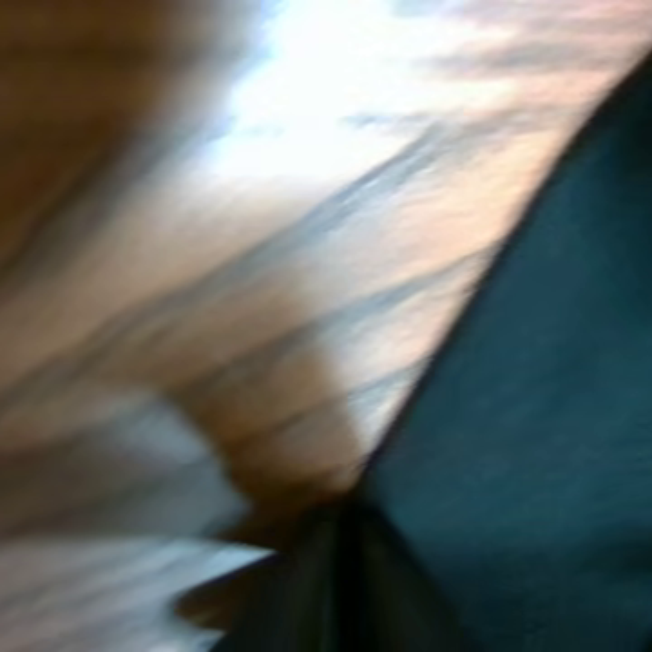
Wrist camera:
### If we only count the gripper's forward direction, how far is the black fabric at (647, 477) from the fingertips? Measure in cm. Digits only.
2.0

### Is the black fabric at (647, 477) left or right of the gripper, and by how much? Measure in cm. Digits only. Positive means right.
5.9

